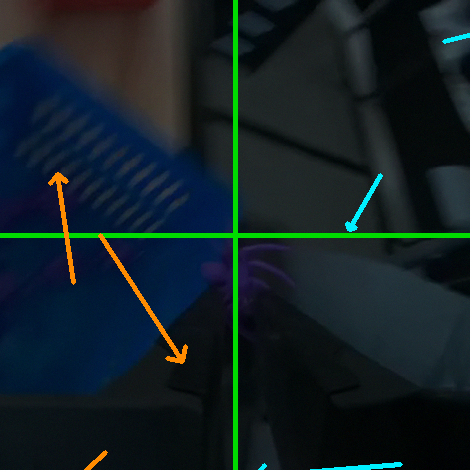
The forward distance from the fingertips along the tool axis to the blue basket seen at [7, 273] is 69 mm.
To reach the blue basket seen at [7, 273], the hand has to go left.
